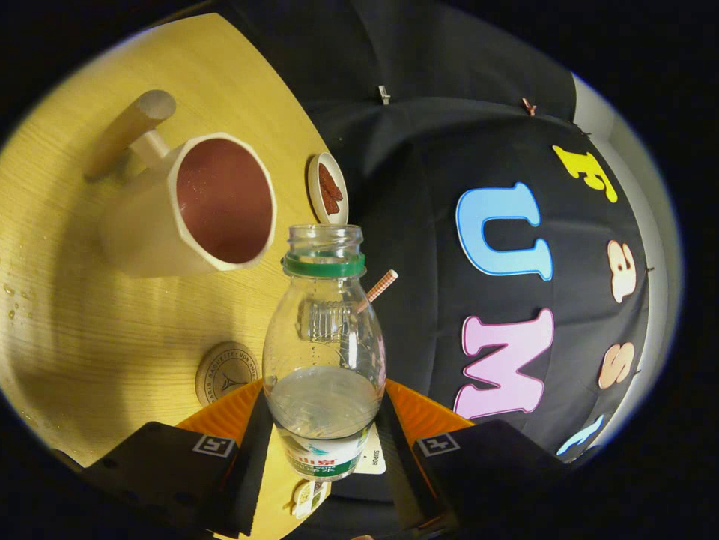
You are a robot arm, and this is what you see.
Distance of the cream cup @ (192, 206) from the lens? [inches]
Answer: About 5.3in.
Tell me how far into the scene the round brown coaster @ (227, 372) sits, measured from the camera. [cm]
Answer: About 19.2cm.
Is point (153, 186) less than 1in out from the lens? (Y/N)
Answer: N.
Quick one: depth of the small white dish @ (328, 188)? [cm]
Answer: About 54.6cm.
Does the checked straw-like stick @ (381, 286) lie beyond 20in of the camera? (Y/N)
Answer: N.
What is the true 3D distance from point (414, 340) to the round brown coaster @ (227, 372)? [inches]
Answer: About 19.5in.
